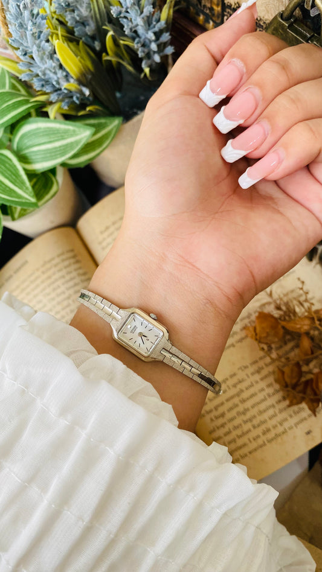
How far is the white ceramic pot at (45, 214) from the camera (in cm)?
28.9
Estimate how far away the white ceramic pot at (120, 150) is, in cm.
27.7
